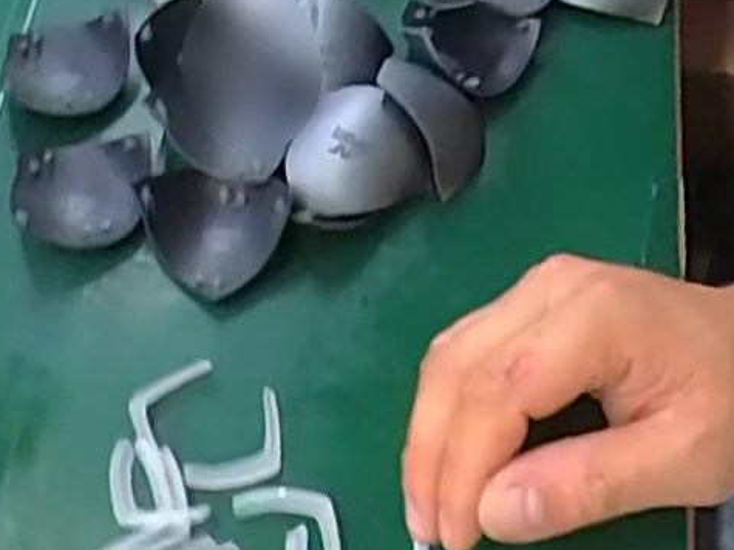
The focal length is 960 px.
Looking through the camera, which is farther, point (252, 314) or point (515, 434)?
point (252, 314)

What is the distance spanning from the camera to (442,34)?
439mm

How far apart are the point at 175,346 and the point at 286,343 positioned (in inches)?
1.75

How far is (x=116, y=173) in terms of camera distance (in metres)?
0.390

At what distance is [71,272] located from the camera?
381mm

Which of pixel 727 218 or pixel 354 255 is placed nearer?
pixel 354 255

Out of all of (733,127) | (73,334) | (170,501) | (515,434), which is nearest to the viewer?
(515,434)

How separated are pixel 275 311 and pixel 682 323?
0.154 metres

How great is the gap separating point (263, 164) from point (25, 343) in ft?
0.400

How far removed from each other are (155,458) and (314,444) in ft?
0.197

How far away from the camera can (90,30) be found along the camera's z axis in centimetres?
42.3

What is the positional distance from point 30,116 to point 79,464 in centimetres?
15.2

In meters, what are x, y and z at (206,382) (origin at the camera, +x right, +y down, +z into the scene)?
(-0.062, 0.042, 0.364)

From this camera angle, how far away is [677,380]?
0.972ft

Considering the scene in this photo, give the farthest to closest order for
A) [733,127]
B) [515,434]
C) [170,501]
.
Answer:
[733,127] → [170,501] → [515,434]

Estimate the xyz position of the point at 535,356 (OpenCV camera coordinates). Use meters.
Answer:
(0.048, 0.024, 0.286)

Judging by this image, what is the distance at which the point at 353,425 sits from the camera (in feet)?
1.200

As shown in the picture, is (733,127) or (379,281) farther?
(733,127)

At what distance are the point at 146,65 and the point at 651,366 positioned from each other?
23.3 centimetres

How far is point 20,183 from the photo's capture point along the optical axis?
393mm

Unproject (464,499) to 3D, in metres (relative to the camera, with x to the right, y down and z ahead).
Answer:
(0.028, 0.067, 0.287)

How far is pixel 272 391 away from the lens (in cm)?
36.6

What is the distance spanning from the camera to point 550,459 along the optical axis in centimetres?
28.6
